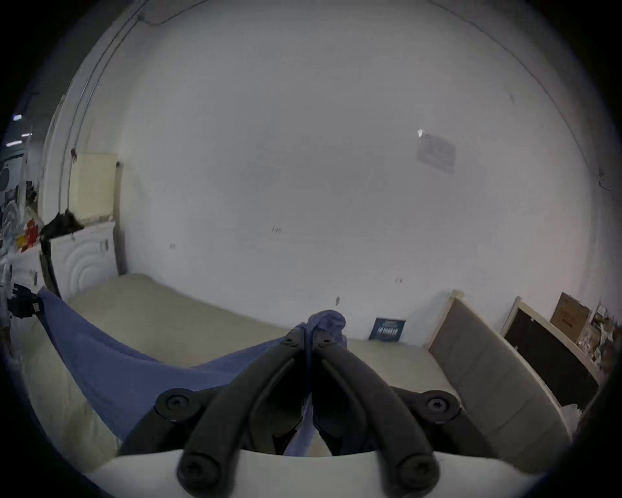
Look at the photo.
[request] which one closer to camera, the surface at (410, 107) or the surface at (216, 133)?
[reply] the surface at (410, 107)
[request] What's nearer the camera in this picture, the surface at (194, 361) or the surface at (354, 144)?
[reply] the surface at (194, 361)
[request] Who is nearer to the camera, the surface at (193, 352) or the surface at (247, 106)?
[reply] the surface at (193, 352)
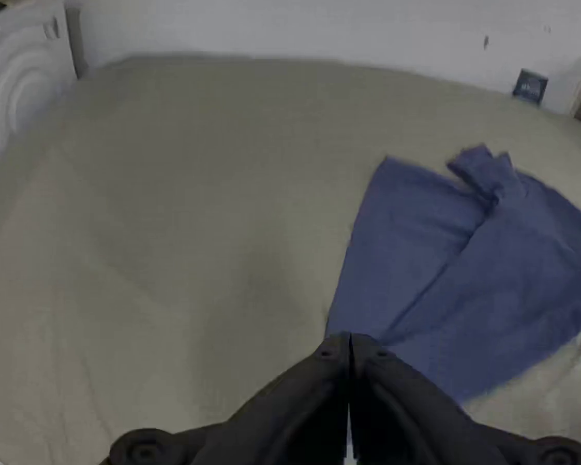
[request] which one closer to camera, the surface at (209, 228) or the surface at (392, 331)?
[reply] the surface at (392, 331)
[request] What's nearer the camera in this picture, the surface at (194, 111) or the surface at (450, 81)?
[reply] the surface at (194, 111)
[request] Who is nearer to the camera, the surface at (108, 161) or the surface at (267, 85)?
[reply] the surface at (108, 161)
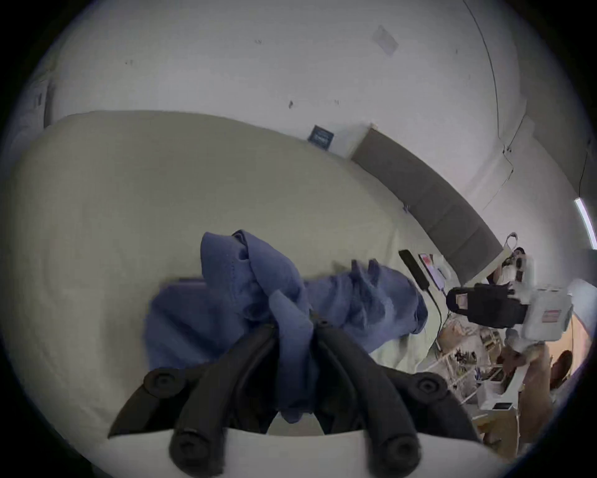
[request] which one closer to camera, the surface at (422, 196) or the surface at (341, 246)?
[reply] the surface at (341, 246)
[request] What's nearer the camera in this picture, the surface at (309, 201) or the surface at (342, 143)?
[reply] the surface at (309, 201)
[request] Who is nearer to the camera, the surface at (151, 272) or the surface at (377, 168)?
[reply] the surface at (151, 272)
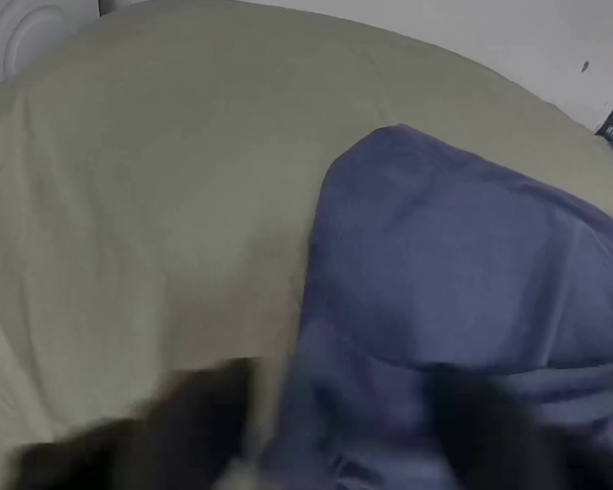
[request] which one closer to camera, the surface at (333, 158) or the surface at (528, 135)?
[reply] the surface at (333, 158)
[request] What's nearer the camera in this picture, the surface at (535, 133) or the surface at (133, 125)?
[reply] the surface at (133, 125)
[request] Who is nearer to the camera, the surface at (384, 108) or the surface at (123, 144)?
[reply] the surface at (123, 144)
